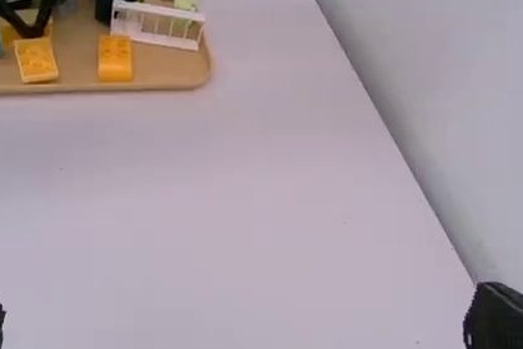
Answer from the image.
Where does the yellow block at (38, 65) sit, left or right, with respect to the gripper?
Pretty sure it's left.
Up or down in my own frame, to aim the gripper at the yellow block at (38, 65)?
Move the gripper down.
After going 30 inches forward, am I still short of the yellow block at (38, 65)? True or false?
false
